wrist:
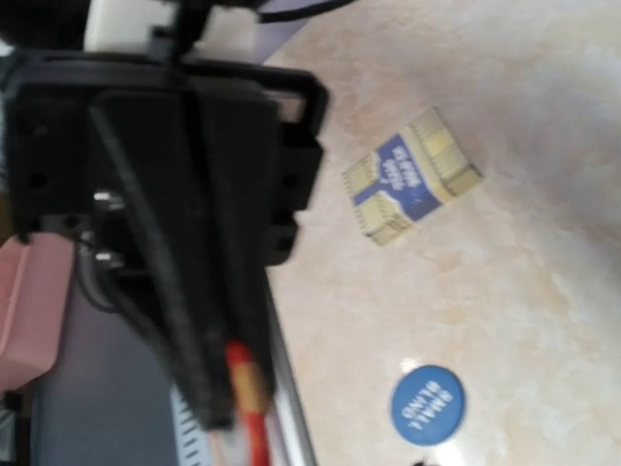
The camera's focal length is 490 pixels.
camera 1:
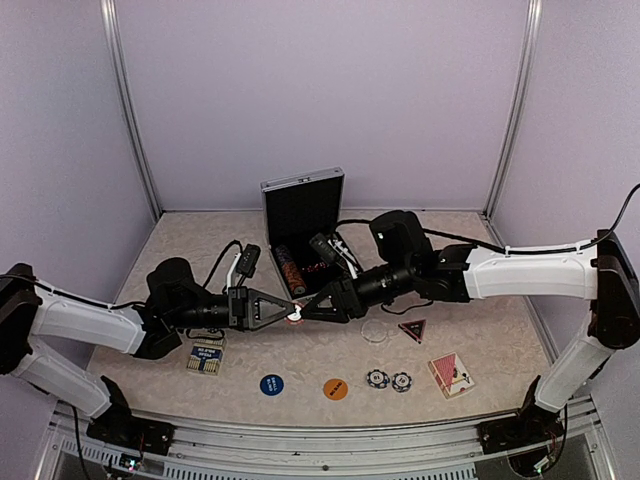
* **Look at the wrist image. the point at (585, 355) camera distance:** 23.5 centimeters
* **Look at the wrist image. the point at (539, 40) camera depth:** 33.6 centimeters
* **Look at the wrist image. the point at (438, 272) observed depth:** 31.8 centimeters
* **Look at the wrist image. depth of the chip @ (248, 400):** 8.9 centimeters
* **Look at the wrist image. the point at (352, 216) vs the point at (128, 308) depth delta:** 26.3 centimeters
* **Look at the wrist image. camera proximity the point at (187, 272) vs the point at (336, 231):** the point at (187, 272)
